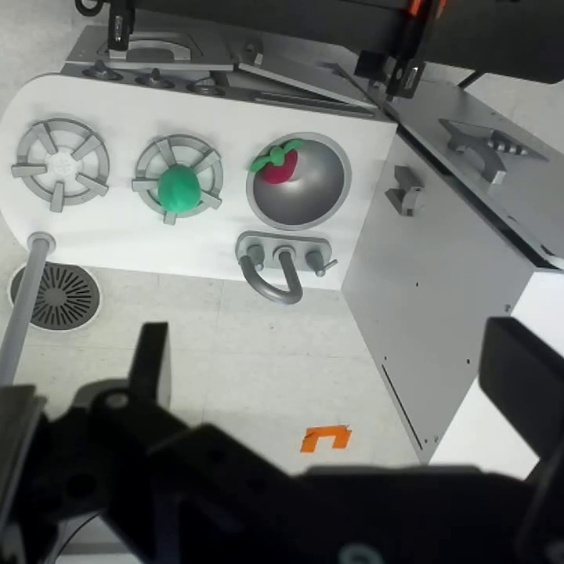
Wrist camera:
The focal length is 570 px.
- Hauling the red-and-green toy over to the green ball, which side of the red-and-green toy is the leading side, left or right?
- left
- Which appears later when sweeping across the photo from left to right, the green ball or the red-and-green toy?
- the red-and-green toy
